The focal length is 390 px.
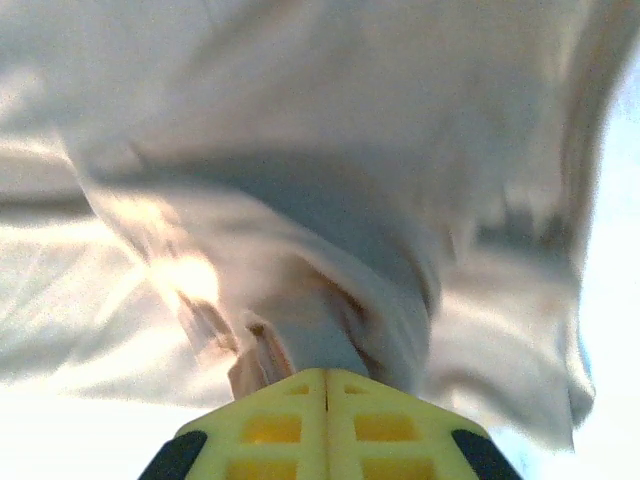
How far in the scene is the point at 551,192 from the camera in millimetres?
148

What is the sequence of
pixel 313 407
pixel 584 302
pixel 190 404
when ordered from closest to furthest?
pixel 313 407
pixel 584 302
pixel 190 404

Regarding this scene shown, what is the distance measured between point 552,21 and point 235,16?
108 mm

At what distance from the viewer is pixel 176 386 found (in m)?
0.19

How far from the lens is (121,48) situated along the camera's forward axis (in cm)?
14.2

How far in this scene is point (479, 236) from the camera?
148 mm

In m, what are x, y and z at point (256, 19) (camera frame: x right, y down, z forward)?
(-0.022, -0.077, 0.134)

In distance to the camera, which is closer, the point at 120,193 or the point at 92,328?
the point at 120,193

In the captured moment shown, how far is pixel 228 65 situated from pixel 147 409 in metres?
0.17

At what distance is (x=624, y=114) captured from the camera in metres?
0.14

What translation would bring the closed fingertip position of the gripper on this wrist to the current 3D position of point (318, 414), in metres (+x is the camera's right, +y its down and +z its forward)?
(-0.002, -0.005, -0.025)

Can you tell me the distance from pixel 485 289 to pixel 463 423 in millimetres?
100

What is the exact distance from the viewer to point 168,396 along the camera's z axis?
0.632 ft

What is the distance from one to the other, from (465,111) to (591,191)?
59 millimetres

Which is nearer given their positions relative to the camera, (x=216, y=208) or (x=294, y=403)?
(x=294, y=403)

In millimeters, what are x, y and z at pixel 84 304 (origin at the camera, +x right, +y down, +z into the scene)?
(-109, 28, 179)

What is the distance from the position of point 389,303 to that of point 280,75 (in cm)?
8.7

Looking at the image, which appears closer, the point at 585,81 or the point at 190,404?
the point at 585,81

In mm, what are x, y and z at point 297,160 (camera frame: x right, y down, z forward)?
(-9, -30, 143)

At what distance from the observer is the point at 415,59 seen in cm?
13.4

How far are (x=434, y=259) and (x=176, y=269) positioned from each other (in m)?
0.10

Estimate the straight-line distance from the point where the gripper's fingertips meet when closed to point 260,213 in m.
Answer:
0.07

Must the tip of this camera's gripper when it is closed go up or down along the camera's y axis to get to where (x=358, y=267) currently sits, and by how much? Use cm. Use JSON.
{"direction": "up", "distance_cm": 2.7}

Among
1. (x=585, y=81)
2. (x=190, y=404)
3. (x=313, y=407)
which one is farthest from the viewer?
(x=190, y=404)

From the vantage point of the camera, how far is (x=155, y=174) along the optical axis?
5.53 inches

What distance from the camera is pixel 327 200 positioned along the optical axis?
14.4 centimetres

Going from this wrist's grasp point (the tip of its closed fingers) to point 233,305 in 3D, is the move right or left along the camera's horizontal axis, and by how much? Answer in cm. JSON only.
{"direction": "left", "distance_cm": 3.4}
